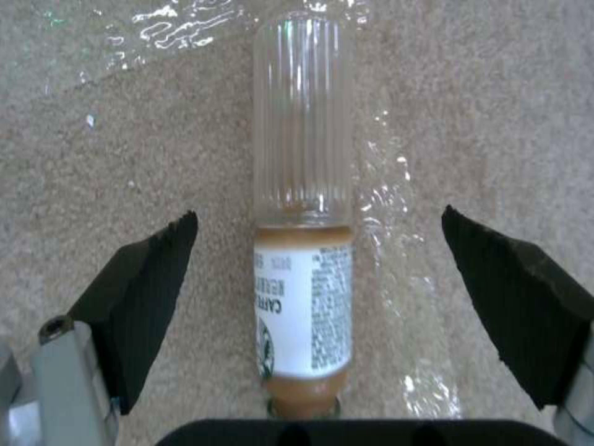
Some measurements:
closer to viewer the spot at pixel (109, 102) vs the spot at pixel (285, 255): the spot at pixel (285, 255)
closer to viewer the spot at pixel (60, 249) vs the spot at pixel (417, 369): the spot at pixel (60, 249)
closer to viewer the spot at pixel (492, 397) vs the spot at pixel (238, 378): the spot at pixel (238, 378)
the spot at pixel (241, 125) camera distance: 186 mm
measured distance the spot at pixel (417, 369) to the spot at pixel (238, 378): 129 mm
